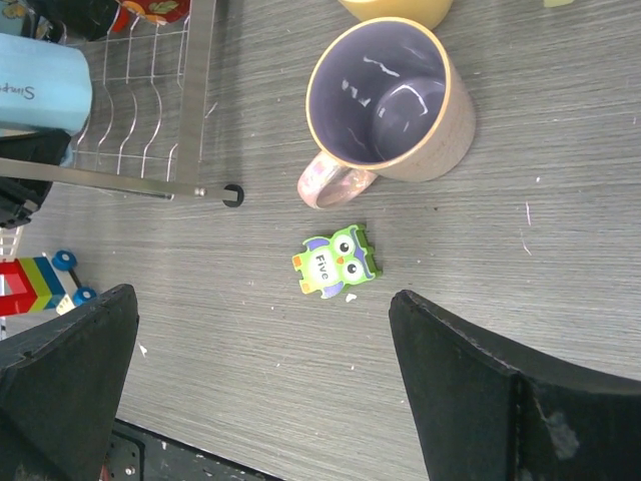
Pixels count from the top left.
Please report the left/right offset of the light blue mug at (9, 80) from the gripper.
left 0.206 m

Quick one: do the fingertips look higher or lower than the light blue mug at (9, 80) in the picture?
lower

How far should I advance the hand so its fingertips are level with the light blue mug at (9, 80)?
roughly 0.241 m

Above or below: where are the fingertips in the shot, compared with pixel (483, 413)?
above

